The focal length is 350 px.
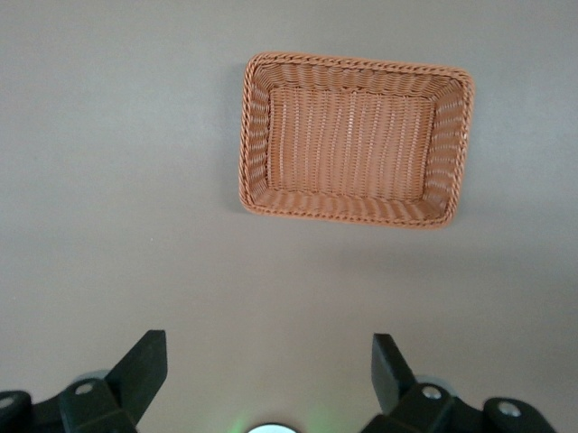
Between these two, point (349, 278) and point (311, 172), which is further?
point (349, 278)

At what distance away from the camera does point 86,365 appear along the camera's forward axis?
69.4cm

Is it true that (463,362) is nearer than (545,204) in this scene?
No

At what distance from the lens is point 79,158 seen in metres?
0.61

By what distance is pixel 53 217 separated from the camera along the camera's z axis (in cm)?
63.7

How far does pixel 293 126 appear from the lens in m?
0.59

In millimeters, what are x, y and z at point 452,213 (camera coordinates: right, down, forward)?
(252, -11, 548)

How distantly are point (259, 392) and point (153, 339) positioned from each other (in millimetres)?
632

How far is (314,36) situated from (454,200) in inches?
13.65

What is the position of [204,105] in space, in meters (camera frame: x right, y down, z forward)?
(-0.148, -0.195, 0.593)

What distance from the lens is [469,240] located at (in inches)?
24.60

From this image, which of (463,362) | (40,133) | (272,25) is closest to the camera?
(272,25)

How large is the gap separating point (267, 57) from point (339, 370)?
574 mm

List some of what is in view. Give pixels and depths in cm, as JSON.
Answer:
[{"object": "brown basket", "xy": [352, 64], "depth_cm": 51.5}]

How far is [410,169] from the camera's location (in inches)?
23.57

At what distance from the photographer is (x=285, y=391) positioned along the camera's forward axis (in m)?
0.69

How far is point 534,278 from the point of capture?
2.082 feet

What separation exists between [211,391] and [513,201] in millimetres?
671
